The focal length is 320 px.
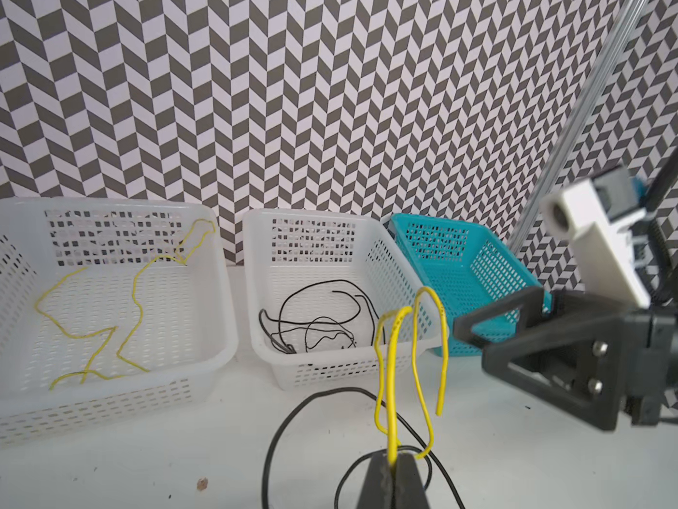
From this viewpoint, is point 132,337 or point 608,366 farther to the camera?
point 132,337

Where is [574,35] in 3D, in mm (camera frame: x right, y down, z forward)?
(488, -424, 648)

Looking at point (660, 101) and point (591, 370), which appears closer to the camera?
point (591, 370)

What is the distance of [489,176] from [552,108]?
0.193 metres

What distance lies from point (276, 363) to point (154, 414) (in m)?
0.166

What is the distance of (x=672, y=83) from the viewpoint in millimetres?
577

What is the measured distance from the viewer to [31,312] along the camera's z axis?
1.634ft

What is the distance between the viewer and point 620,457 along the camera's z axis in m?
0.429

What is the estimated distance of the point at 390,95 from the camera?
0.621 meters

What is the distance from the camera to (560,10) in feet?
2.018

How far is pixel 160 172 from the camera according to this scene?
59.3cm

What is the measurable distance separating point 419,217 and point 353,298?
9.72 inches

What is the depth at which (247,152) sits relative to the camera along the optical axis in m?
0.613

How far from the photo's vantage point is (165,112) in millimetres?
558

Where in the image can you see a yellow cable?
(390, 368)

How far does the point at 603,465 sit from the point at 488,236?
1.542 ft

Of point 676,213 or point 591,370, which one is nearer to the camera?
point 591,370

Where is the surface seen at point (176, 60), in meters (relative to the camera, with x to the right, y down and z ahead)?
(-0.228, -0.257, 0.530)
